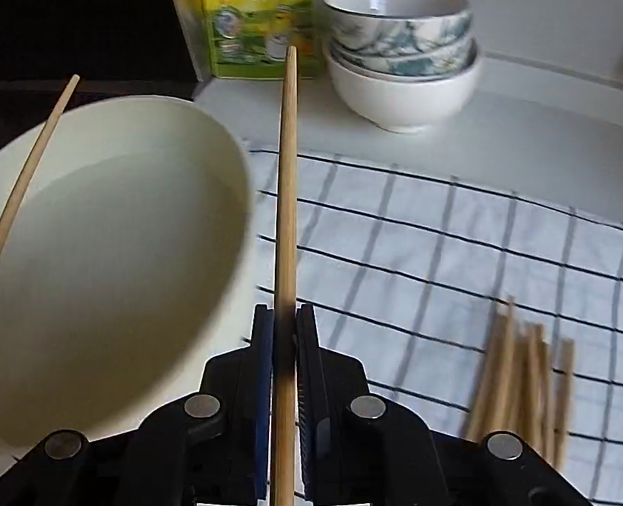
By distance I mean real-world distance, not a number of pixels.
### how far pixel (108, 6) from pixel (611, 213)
Looks like 540 mm.

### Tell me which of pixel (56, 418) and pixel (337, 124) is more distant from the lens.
That's pixel (337, 124).

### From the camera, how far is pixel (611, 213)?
306 mm from the camera.

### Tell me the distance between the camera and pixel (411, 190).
Looks like 318 mm.

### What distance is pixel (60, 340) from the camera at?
Maybe 260 mm.

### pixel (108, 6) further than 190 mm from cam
Yes.

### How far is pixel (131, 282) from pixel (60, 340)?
About 66 mm apart.

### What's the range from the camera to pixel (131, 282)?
284 mm, roughly.

